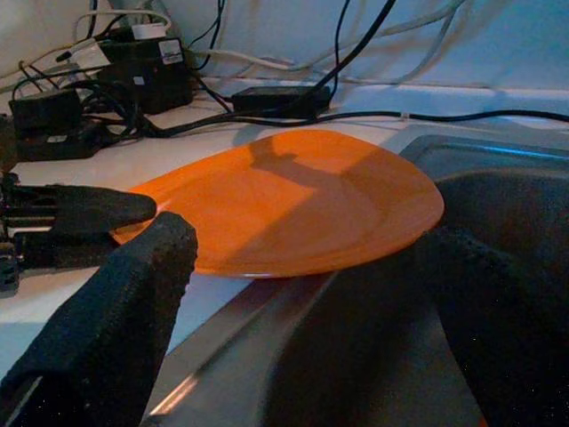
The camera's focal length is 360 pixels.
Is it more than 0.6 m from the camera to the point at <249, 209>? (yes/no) No
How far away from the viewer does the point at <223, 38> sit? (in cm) Roughly 56.7 cm from the viewpoint.
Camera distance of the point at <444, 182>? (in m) About 0.303 m.
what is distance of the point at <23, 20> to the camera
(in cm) Its depth is about 59.1 cm.
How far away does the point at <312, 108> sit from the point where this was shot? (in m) Close to 0.459 m.
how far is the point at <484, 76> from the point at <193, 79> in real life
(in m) 0.451 m or so.
